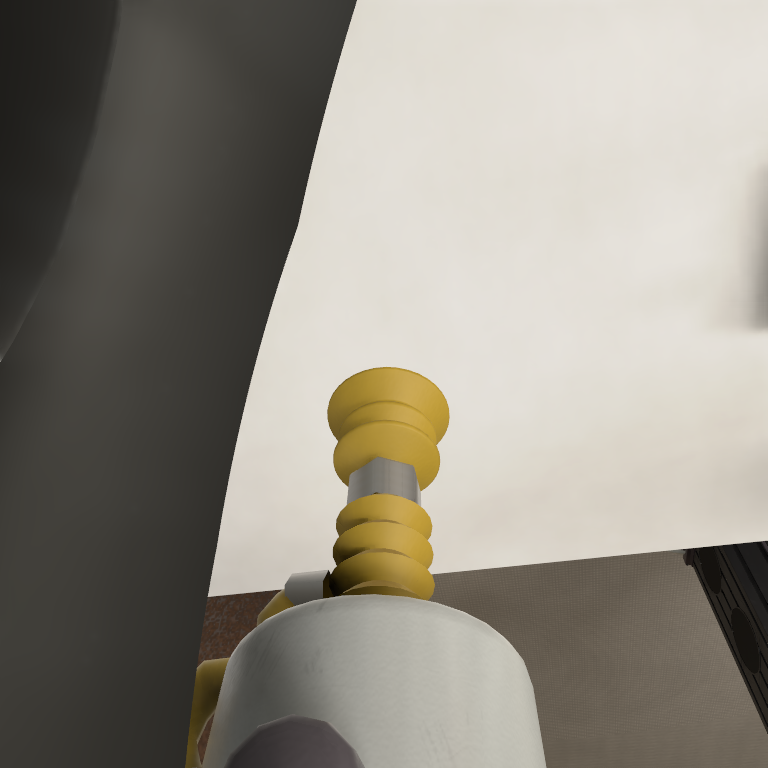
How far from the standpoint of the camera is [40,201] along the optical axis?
0.261 feet

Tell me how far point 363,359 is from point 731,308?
10.57 inches

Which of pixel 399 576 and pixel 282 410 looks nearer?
pixel 399 576

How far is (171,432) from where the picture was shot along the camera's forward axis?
0.027 meters

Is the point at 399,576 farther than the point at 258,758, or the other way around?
the point at 399,576

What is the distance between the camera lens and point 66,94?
0.250ft

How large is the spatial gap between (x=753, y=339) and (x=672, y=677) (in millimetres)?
2129

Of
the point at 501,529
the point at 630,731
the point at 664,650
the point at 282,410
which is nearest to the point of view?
the point at 282,410

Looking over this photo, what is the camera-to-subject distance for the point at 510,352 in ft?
1.519

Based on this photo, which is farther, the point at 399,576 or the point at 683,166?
the point at 683,166

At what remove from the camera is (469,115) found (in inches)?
14.30

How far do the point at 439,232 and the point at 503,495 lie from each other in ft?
0.860

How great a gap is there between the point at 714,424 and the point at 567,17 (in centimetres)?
33.3

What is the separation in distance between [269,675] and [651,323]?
17.26 inches

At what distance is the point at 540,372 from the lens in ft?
1.553

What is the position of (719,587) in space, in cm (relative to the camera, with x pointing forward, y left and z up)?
(119.7, -65.9, -40.0)

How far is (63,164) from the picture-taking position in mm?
82

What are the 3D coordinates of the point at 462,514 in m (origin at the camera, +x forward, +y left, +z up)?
(0.574, -0.074, -0.123)

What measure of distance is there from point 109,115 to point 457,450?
1.518 feet

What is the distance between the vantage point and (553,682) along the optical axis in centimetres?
218.5

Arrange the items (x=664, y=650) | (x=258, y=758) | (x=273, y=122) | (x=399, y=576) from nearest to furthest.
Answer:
(x=273, y=122)
(x=258, y=758)
(x=399, y=576)
(x=664, y=650)

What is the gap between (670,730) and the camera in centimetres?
237.4

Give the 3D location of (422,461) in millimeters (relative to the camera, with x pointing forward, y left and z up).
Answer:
(111, -7, -14)
